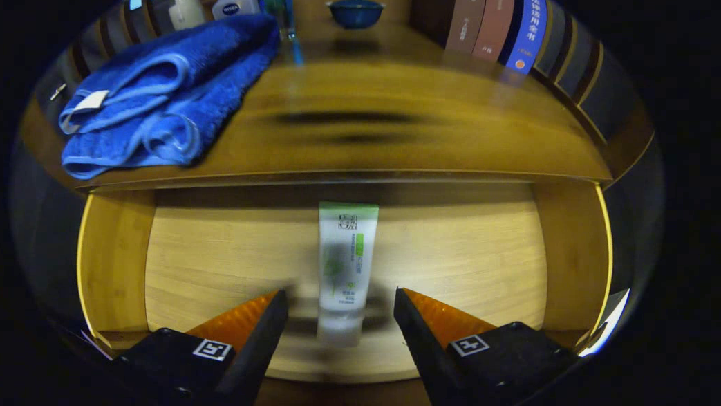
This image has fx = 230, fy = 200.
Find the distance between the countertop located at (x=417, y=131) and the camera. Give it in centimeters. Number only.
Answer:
10.9
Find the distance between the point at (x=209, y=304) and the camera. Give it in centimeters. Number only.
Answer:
16.6
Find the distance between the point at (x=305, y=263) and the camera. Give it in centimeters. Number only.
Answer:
19.6
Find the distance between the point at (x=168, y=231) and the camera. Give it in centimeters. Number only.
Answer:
18.8
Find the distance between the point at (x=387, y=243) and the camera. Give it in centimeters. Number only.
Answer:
20.5
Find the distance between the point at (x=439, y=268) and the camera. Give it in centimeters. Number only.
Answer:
19.7
